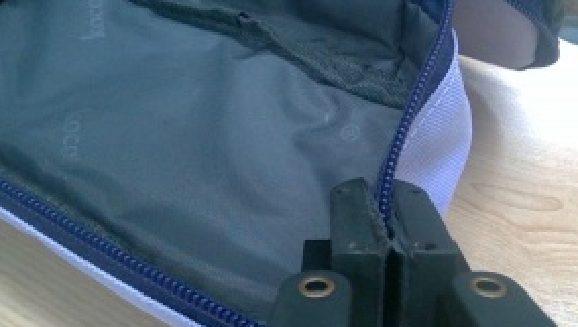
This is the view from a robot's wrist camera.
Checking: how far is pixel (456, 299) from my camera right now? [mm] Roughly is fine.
65 millimeters.
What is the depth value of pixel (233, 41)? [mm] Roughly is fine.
217 millimeters.
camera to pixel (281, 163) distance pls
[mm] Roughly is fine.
170 millimeters.
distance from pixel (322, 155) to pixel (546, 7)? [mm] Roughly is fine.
106 millimeters.
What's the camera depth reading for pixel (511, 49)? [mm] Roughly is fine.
185 millimeters.
